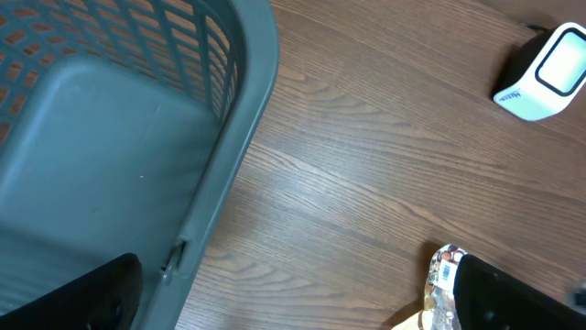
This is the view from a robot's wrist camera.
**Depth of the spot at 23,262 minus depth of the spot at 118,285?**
about 28.0 centimeters

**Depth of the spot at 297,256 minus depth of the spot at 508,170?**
about -6.8 centimeters

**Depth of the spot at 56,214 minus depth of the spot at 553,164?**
about -14.1 centimeters

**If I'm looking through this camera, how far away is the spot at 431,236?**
about 47.0 centimeters

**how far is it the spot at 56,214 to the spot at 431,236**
about 53.3 centimeters

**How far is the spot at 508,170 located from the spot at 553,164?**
about 9.3 centimeters

